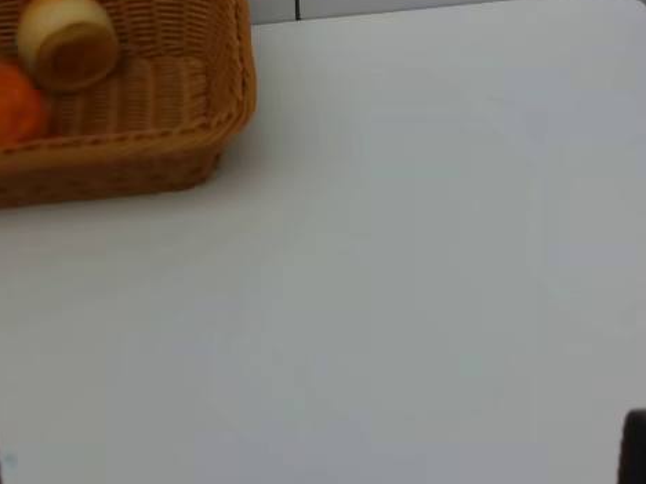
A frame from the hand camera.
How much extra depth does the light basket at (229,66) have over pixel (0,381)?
approximately 11.3 centimeters
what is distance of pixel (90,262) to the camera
approximately 48.9 centimeters
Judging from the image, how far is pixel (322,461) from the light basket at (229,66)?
approximately 27.3 centimeters
